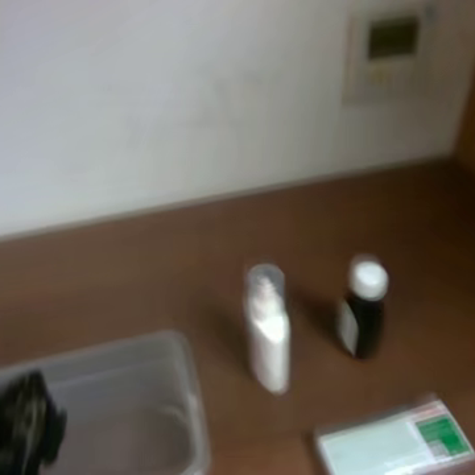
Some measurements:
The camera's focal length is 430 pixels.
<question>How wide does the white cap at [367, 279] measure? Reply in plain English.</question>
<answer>Probably around 1.3 inches.</answer>
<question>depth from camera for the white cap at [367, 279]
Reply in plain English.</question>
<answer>Around 15.8 inches.</answer>
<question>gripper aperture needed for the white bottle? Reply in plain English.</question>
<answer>About 1.5 inches across.</answer>
